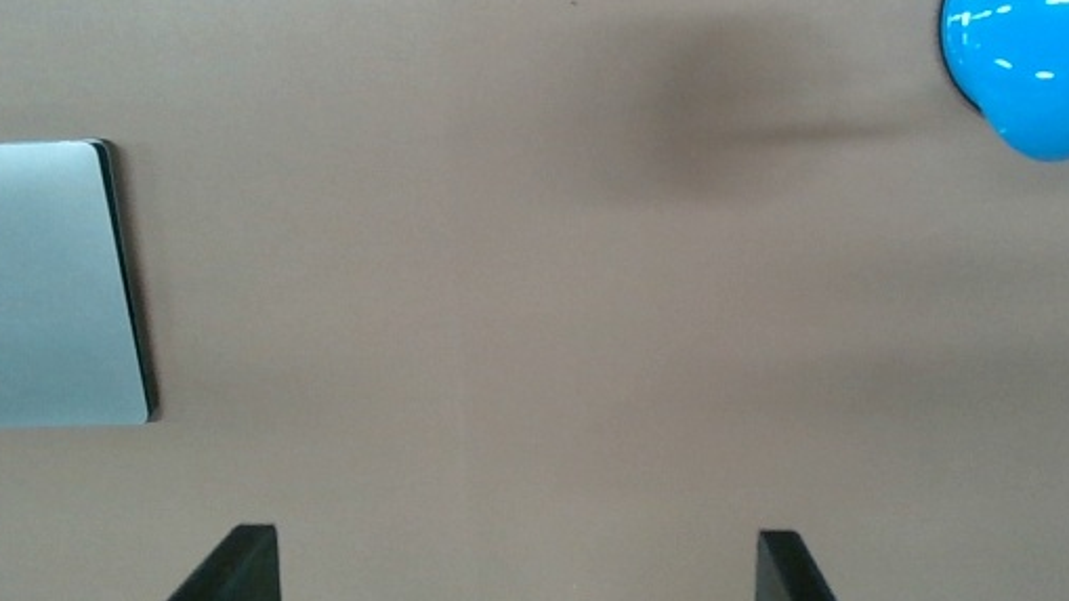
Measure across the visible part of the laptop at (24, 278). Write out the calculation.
Physical size ≈ 21.1 cm
Endpoints: (22, 143), (27, 424)
Size in the image = √((27 - 22)² + (424 - 143)²) = 281 px
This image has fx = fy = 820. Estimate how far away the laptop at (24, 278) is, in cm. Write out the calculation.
Depth = focal length · physical size / size in the image = 820 · 21.1 / 281 = 61.6 cm
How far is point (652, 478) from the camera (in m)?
0.606
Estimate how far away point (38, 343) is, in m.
0.589
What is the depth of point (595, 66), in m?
0.543
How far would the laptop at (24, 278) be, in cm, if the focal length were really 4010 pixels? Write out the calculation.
Depth = focal length · physical size / size in the image = 4010 · 21.1 / 281 = 301.1 cm
